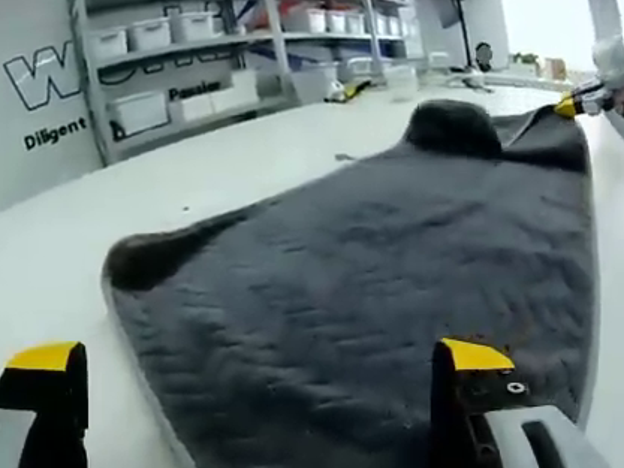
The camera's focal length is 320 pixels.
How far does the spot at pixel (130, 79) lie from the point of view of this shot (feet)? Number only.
6.7
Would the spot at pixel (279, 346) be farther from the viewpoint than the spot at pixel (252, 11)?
No
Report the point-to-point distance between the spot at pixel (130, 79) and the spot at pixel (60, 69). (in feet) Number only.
2.0
